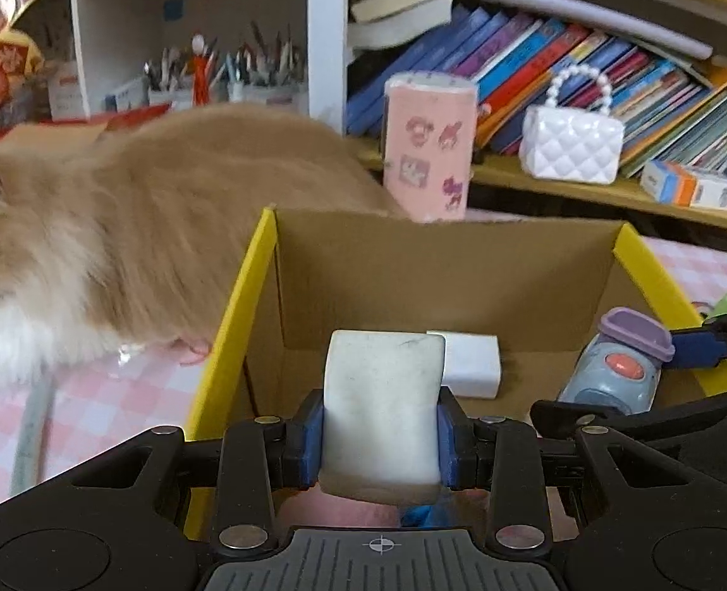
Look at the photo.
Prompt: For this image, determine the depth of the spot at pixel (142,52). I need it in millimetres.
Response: 693

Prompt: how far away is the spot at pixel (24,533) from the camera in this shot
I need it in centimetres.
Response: 5.2

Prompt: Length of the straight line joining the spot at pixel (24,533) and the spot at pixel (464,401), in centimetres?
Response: 28.6

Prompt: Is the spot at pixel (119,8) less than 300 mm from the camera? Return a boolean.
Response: false

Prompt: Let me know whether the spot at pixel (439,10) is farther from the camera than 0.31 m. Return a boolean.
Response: true

